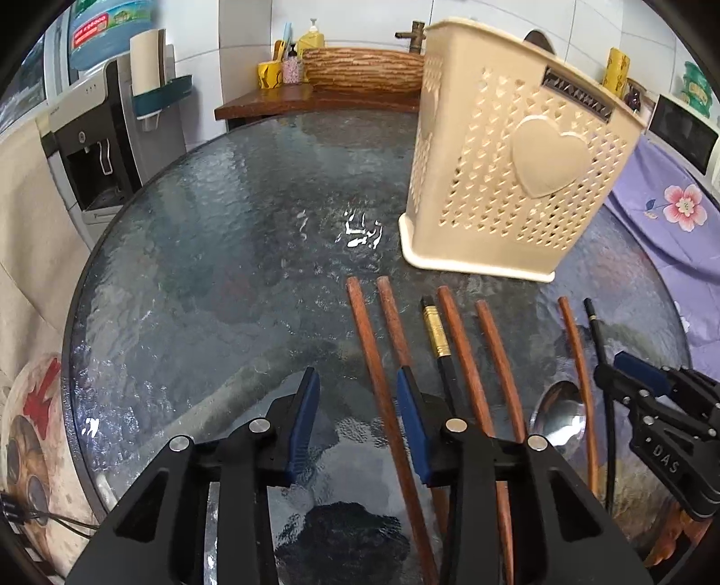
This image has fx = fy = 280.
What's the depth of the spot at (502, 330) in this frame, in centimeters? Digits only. 15.9
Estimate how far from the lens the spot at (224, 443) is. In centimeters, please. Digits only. 6.6
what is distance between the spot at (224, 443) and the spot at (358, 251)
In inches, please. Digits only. 6.0
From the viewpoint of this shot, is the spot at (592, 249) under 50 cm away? yes
